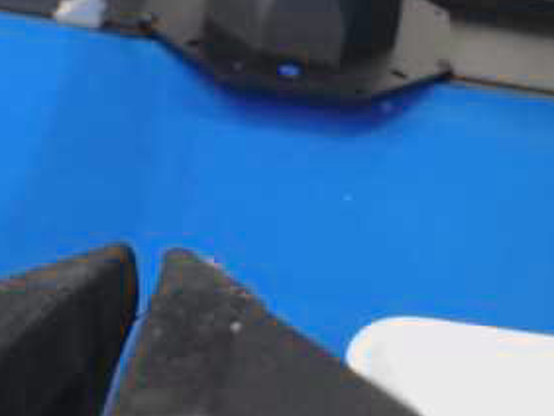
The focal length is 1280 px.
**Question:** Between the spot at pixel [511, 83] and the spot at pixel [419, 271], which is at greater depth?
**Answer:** the spot at pixel [511, 83]

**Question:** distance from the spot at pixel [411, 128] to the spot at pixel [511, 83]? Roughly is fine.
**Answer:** about 11 cm

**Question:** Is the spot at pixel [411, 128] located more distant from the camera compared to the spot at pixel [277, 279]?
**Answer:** yes

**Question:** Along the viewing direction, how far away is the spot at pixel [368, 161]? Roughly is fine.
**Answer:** about 73 cm

